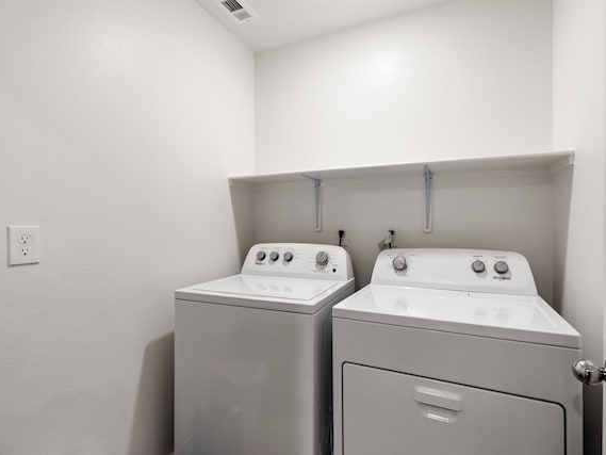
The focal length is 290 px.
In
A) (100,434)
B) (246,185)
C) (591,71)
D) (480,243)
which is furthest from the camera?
(246,185)

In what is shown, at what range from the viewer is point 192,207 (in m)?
1.60

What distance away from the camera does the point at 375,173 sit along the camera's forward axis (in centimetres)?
162

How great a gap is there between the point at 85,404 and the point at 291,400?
77 centimetres

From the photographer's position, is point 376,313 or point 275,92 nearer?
point 376,313

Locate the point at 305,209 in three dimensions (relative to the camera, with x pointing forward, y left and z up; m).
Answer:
(1.93, -0.02, 0.12)

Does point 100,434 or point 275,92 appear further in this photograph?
point 275,92

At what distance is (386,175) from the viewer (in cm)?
167

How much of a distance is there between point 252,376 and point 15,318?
792mm

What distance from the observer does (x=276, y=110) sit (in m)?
2.05

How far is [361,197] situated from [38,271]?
4.87 feet

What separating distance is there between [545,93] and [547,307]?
103 cm

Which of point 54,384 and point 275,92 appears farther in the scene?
point 275,92

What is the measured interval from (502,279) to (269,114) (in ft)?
5.58

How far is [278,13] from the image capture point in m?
1.69

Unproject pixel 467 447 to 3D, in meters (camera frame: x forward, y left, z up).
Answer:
(0.86, -0.49, -0.65)

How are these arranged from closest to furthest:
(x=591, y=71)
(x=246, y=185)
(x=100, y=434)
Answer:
1. (x=591, y=71)
2. (x=100, y=434)
3. (x=246, y=185)

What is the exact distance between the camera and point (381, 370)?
975 millimetres

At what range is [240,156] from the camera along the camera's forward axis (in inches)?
77.6

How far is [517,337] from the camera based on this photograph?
819 millimetres

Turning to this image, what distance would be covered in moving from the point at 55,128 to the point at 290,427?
135 cm

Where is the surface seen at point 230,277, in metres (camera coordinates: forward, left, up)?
(1.71, 0.41, -0.29)

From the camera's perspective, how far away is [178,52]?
152cm
